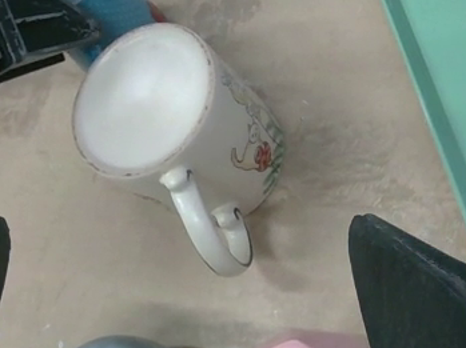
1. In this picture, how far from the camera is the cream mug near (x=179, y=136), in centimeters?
That's 31.9 cm.
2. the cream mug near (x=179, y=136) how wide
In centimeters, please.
About 9.1 cm across.
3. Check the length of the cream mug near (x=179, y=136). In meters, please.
I'd put the cream mug near (x=179, y=136) at 0.142 m.
